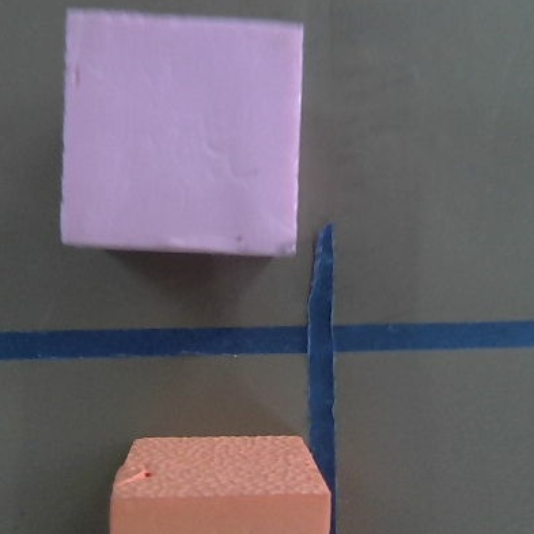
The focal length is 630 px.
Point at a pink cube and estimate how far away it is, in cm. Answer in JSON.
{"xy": [182, 131], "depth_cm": 16.7}
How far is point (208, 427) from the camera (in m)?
0.223
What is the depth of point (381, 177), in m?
0.232
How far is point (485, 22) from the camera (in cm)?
23.7
